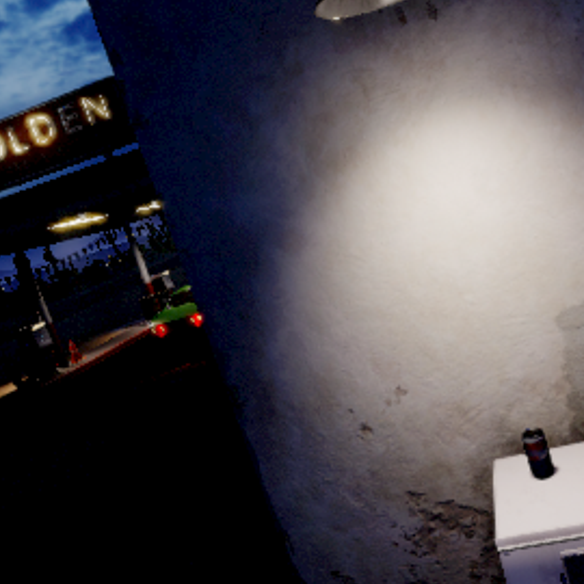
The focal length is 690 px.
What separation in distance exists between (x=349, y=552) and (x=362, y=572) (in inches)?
4.4

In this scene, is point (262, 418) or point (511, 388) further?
point (262, 418)

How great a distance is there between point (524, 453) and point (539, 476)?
0.28 metres

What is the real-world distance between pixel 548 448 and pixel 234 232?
1.53 meters

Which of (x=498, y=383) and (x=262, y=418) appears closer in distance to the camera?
(x=498, y=383)

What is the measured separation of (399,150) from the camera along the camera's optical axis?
270 centimetres

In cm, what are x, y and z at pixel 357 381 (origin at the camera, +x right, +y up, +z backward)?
(30, -39, -295)

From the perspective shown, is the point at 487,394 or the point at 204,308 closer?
the point at 487,394

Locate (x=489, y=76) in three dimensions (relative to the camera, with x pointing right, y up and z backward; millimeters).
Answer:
(750, 801, -2556)

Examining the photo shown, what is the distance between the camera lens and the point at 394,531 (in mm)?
3047

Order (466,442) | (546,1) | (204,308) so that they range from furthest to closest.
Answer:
(204,308), (466,442), (546,1)

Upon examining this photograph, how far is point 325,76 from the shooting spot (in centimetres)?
272

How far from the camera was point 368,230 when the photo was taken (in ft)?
9.18

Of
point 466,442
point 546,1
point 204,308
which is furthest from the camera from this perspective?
point 204,308

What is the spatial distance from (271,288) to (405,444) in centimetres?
89

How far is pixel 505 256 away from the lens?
2.67 metres

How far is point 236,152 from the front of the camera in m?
2.88

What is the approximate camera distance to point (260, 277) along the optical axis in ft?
9.74

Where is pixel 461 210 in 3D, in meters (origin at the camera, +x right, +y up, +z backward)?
(0.68, 0.32, -2.68)

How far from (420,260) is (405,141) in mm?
473

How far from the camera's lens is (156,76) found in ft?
9.54

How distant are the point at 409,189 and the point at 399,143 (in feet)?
0.59

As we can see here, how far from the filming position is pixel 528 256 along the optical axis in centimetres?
265
